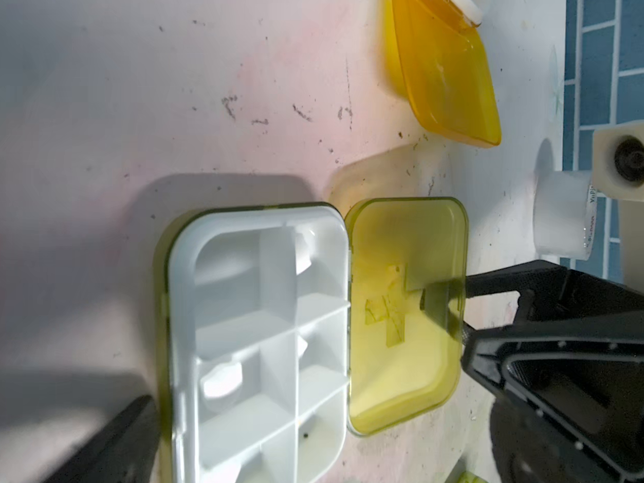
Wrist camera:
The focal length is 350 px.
the yellow-green lid near <391, 316> left/right from fingers	29 mm to the right.
the yellow-green lid near <391, 316> forward distance from tips along the tool axis	48 mm.
